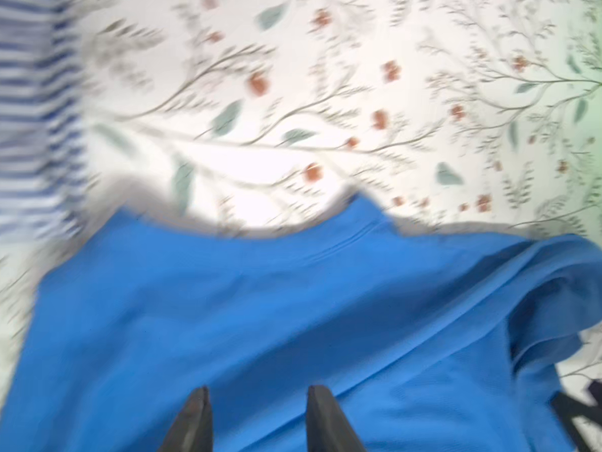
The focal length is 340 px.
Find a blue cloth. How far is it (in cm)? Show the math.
Location: (435, 326)
Edges: (20, 357), (566, 357)
Size in the image = 566 - 20 = 546 px
True size ~ 44.1 cm
Distance from the camera = focal length * true size / size in the image = 340 * 44.1 / 546 = 27.5 cm
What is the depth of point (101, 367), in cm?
22.0
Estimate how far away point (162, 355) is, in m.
0.230
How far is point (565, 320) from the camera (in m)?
0.299
